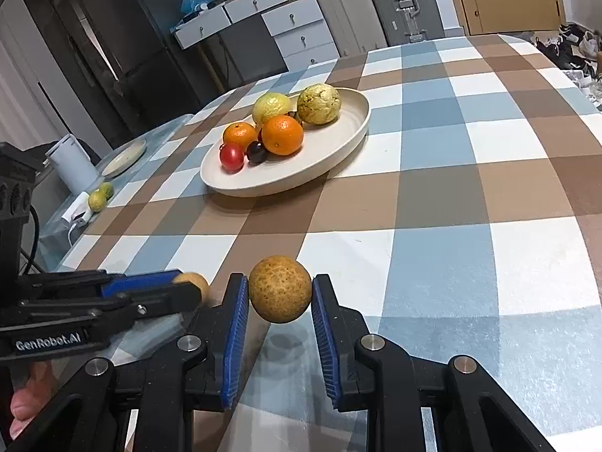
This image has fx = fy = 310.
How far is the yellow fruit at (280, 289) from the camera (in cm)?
12.8
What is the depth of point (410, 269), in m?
0.168
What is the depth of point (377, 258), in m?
0.185
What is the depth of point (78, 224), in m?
0.745
